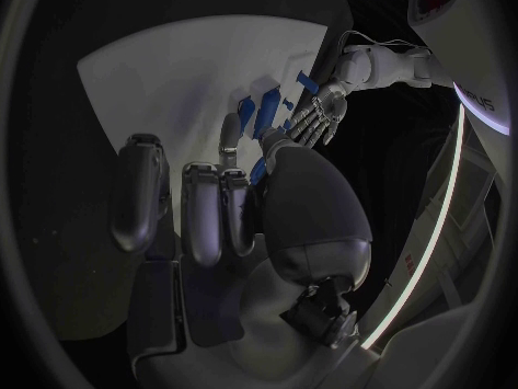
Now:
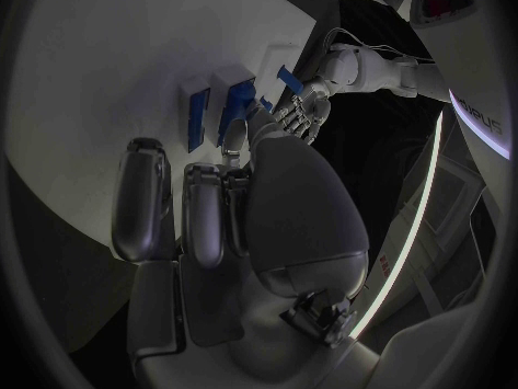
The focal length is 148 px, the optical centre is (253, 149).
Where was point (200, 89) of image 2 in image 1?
[244, 96]
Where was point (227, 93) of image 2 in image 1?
[261, 99]
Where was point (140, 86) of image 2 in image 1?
[207, 95]
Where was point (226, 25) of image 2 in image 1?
[258, 51]
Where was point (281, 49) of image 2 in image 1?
[299, 58]
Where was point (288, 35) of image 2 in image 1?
[304, 46]
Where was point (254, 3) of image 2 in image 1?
[276, 31]
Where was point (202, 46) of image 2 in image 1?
[244, 67]
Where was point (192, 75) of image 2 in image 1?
[237, 87]
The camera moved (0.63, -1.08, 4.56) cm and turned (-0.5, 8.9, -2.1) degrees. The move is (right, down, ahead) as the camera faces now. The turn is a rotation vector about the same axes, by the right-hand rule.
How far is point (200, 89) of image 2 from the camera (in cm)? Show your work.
Same point in image 1: (244, 96)
Lens distortion: too large to triangulate
Depth by eye ≈ 9.3 cm
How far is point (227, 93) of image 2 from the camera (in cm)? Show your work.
Same point in image 1: (261, 99)
Lens distortion: too large to triangulate
Depth by eye ≈ 11.4 cm
